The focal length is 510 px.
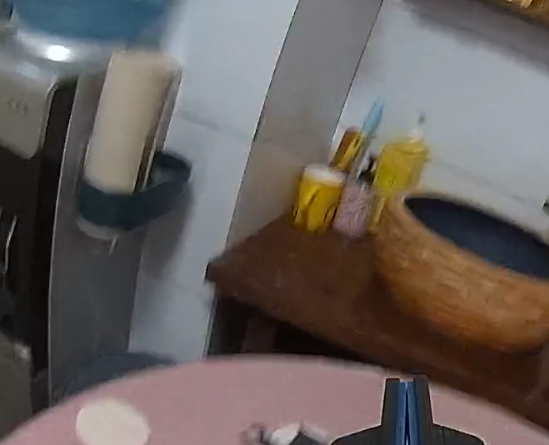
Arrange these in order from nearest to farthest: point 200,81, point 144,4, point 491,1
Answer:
1. point 144,4
2. point 200,81
3. point 491,1

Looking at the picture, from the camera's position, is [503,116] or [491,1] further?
[503,116]

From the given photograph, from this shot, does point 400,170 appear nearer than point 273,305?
No

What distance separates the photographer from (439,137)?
3.413ft

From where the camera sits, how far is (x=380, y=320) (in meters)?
0.741

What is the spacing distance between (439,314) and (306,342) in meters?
0.217

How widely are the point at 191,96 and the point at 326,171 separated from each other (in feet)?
1.170

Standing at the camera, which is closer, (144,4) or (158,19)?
(144,4)

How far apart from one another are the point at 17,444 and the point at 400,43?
998 millimetres

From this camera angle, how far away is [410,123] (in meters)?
1.059

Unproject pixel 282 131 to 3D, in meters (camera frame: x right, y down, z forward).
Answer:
(0.011, -0.156, 0.867)

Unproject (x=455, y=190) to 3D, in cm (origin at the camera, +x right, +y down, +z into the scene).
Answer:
(38.6, -7.3, 105.1)

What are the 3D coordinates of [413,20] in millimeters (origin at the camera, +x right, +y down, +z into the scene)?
(277, -439, 1009)

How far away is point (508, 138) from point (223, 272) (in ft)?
2.128

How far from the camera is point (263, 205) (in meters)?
0.927

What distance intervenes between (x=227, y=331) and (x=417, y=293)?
365 mm

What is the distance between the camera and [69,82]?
1.901ft

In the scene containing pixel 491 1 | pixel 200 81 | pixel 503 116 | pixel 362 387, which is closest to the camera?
pixel 362 387

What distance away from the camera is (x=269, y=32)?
2.397ft

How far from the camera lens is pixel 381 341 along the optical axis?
69.0 centimetres

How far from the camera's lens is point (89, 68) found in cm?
60.7

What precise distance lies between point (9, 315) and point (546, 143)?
107.2 centimetres

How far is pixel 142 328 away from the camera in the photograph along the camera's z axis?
38.38 inches
